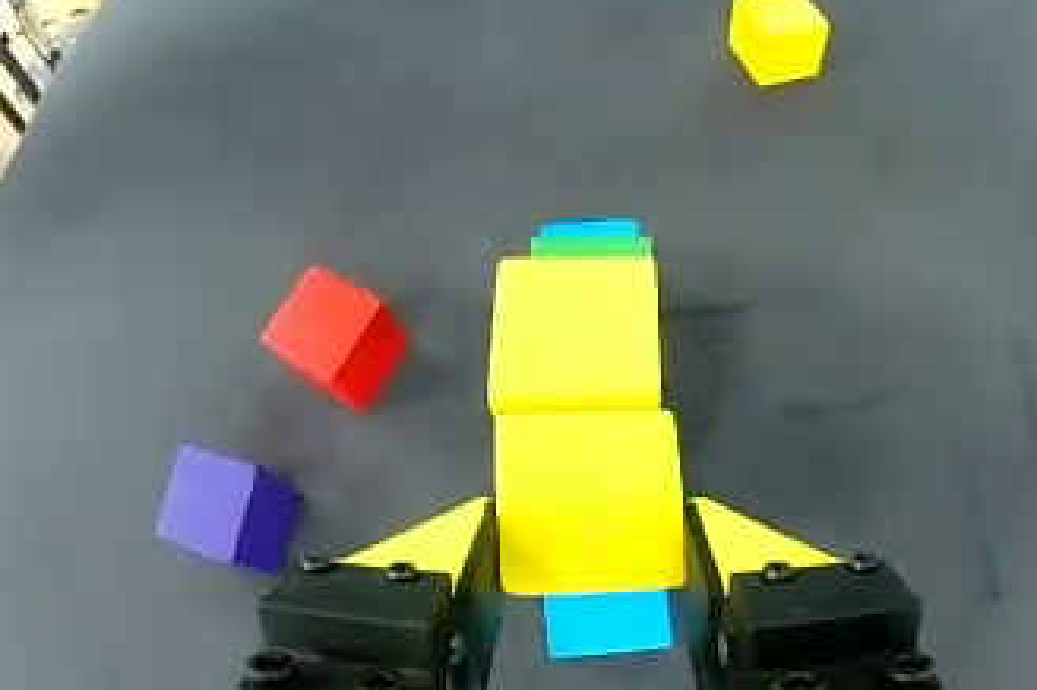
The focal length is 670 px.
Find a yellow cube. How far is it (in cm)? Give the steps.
Pixel: (592, 495)
Edges: (498, 507), (681, 498)
Size in pixels = √((681 − 498)² + (507 − 498)²) = 183 px
Physical size ≈ 2.9 cm
Depth = focal length × physical size ÷ size in pixels = 670 × 2.9 ÷ 183 = 10.6 cm
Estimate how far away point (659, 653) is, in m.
0.17
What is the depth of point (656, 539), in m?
0.10
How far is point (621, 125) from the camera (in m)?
0.26
